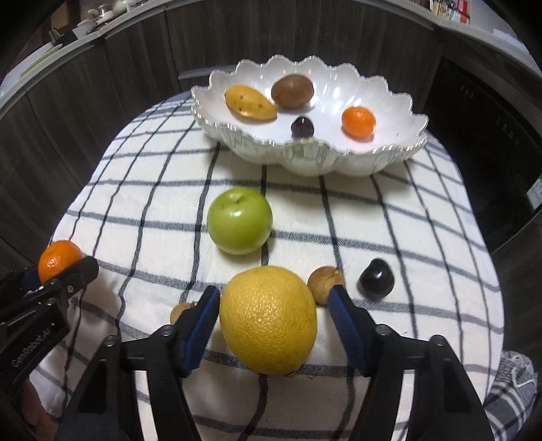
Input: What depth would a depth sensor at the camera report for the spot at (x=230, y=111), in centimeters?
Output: ~24 centimetres
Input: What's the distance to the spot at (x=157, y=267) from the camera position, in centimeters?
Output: ~15 centimetres
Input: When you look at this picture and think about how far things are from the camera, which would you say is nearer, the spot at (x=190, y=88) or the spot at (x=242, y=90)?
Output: The spot at (x=242, y=90)
